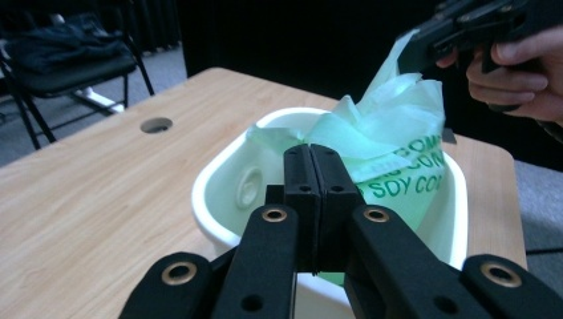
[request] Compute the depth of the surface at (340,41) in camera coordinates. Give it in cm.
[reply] 127.4 cm
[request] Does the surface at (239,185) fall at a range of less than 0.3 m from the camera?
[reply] yes
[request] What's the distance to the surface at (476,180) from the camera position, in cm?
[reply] 39.8 cm
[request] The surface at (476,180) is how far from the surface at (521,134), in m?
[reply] 1.017 m
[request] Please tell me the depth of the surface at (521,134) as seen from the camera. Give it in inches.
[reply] 44.8 in
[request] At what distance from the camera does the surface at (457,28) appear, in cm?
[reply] 19.5 cm
